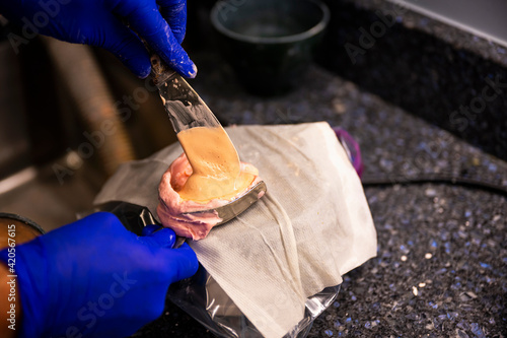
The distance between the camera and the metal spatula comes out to 42.4 centimeters.
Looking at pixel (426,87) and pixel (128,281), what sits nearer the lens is pixel (128,281).
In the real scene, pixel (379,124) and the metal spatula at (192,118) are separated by 24.4 centimeters, point to point.
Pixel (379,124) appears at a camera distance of 60.0 centimeters.
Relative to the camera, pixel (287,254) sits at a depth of 41.1 centimeters.
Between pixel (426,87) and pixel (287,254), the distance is 25.8 centimeters.
